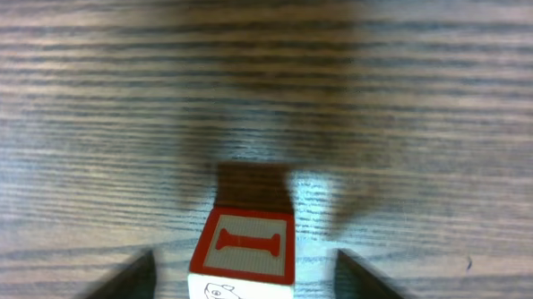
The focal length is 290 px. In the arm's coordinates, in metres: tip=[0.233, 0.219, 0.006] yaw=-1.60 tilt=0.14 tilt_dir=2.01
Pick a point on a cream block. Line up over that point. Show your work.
Cream block: pixel (245, 248)
Where the gripper would land: (243, 263)
Error right in the picture ≈ 0.001 m
Error up in the picture ≈ 0.010 m
Picture right, in the arm's axes = (cos(yaw), sin(yaw)) = (cos(-1.60), sin(-1.60)) = (-0.029, -1.000)
Picture up, in the arm's axes = (-sin(yaw), cos(yaw)) = (1.000, -0.029)
Move = error right · picture right + error up · picture up = 0.001 · (-0.029, -1.000) + 0.010 · (1.000, -0.029) = (0.010, -0.001) m
Target = tip + move = (0.233, 0.219) + (0.010, -0.001) = (0.243, 0.218) m
Length of the move = √(0.010² + (-0.001)²) = 0.010 m
Lined up before moving (within 0.02 m)? 0.010 < 0.02, so yes
